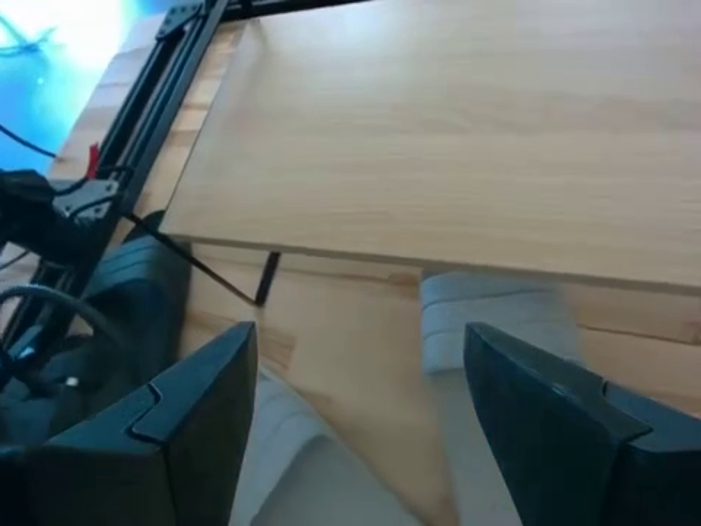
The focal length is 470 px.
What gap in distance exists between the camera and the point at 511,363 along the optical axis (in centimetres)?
8.8

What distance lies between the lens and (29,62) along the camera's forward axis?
2792mm

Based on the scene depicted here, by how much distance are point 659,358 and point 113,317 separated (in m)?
0.459

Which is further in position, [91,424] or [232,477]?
[232,477]

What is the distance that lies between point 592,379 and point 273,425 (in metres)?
0.282

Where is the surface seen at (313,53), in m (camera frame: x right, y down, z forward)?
(-0.027, -0.152, 0.345)

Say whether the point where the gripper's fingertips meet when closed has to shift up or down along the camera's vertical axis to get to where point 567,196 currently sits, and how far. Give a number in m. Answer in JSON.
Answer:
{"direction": "up", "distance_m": 0.050}

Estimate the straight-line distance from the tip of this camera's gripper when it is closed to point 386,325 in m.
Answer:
0.294

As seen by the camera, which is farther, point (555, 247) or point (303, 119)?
point (303, 119)

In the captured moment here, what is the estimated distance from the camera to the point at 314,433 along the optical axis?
1.088 feet

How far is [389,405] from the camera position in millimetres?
371

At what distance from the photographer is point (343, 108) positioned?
0.310 metres

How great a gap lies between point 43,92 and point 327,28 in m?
2.923

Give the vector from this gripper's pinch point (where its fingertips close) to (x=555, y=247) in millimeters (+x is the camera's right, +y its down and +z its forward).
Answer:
(89, -25, 114)

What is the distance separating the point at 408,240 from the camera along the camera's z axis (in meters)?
0.251

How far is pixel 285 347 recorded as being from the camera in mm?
420

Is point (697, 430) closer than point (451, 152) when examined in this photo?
Yes

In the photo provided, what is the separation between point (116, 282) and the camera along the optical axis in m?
0.437

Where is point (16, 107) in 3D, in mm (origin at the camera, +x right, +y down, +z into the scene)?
(-1906, -888, 2612)

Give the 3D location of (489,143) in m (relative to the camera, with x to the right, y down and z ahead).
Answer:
(0.075, -0.064, 0.261)

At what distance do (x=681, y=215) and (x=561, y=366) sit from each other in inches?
6.61

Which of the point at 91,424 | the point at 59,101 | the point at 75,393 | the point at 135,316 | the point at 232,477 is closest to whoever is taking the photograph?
the point at 91,424

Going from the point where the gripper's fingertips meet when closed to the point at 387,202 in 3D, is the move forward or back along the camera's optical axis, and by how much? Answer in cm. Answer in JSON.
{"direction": "forward", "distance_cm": 15.8}

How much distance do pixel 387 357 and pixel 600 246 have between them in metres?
0.208

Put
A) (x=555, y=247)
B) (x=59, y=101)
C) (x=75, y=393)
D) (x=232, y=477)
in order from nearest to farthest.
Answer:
1. (x=232, y=477)
2. (x=555, y=247)
3. (x=75, y=393)
4. (x=59, y=101)

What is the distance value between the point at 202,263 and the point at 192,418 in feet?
1.425

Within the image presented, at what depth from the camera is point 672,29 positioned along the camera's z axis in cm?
25.2
